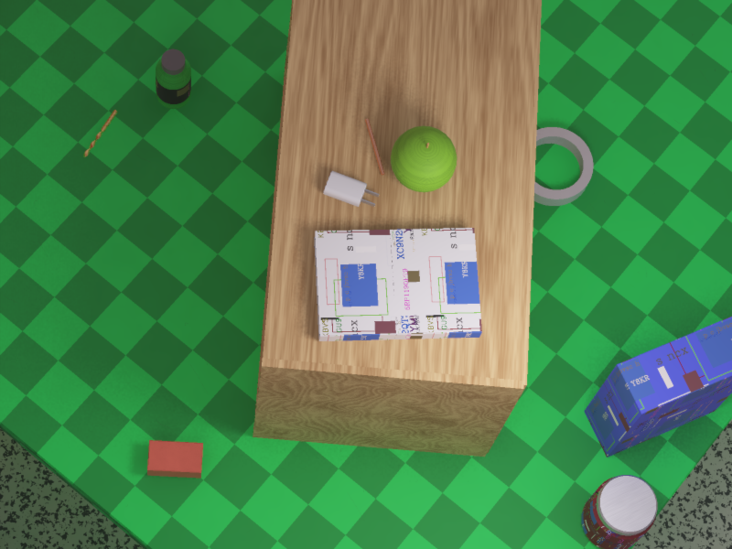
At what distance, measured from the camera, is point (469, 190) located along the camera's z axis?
7.470ft

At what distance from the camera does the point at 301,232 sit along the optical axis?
224.2cm

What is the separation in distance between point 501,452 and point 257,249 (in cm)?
40.4

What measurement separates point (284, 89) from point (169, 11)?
19.0cm

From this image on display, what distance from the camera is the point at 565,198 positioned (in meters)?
2.588

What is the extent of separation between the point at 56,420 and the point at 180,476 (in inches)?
6.66

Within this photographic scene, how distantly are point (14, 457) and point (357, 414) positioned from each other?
911 millimetres

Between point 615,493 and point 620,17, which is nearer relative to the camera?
point 615,493

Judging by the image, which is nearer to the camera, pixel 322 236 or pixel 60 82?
pixel 322 236

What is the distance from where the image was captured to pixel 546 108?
2655 millimetres

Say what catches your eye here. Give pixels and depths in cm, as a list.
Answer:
- jar (619, 512): 237.7 cm
- plug (347, 189): 224.7 cm

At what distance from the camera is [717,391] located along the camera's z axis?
2.394 meters

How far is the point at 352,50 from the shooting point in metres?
2.323

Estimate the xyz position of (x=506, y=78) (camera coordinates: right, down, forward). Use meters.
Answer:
(0.164, -0.229, 2.328)

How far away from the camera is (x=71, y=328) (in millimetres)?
2498

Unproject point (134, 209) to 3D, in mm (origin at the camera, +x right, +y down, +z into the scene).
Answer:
(-296, -84, 2558)

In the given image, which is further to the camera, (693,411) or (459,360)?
(693,411)

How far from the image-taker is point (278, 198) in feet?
7.395
